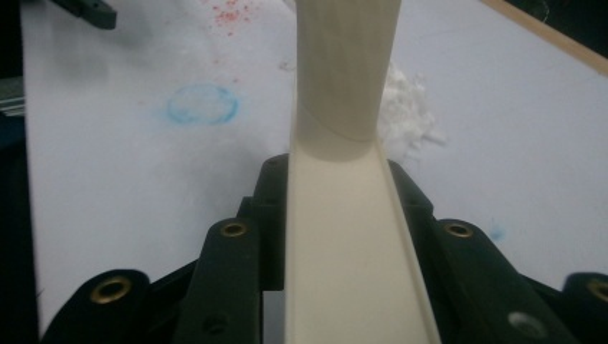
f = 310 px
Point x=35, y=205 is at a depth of 16.3 cm.
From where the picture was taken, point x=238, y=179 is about 18.8 cm away.
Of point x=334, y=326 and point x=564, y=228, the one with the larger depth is point x=564, y=228.
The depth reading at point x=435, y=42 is 32.7 cm.
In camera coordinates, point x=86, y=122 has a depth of 20.1 cm.
